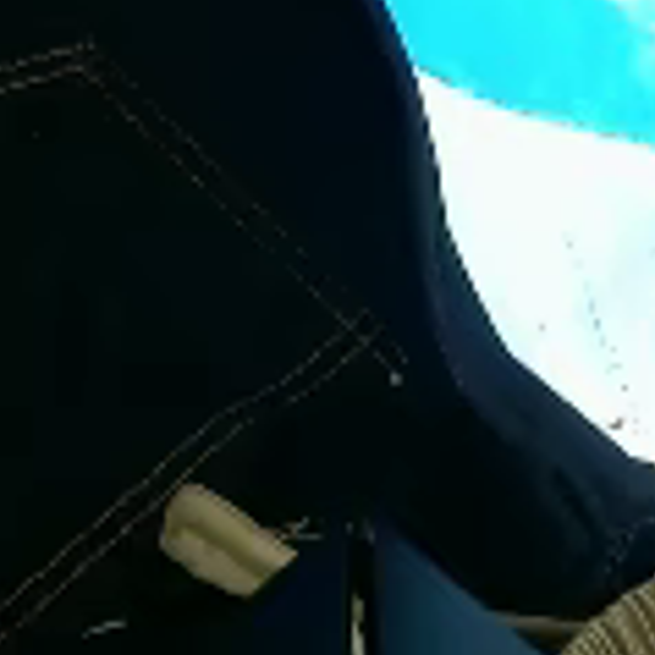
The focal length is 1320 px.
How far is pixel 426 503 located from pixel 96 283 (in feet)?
0.329

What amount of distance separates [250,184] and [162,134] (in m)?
0.026

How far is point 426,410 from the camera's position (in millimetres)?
331

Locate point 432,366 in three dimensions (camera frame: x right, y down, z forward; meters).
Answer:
(0.026, 0.010, 0.329)

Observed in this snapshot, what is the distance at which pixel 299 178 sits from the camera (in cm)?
34.6

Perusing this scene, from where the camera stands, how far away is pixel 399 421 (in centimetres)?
33.5

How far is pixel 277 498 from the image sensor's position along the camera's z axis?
33.5cm

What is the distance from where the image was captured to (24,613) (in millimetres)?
311

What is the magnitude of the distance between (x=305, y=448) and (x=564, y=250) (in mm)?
91

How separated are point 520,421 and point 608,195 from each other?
0.272 feet

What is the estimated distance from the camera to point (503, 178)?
0.360 m

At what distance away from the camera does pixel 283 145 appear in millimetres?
347

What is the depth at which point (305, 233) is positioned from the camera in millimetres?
345

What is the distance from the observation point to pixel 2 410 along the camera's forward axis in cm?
32.5

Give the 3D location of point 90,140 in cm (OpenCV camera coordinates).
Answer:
(-6.1, -4.8, 34.3)

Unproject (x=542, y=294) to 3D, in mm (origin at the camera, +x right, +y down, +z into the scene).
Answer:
(58, -9, 359)

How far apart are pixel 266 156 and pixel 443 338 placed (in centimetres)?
6.8

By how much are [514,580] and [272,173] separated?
121mm
